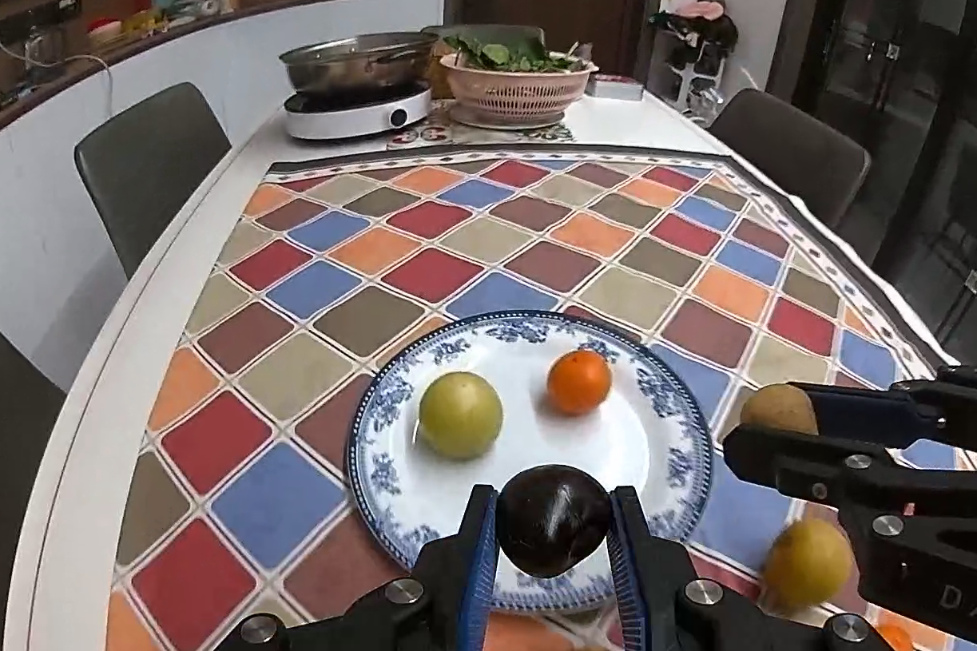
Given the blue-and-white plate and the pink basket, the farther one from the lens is the pink basket.
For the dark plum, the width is three centimetres.
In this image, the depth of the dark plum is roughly ten centimetres.
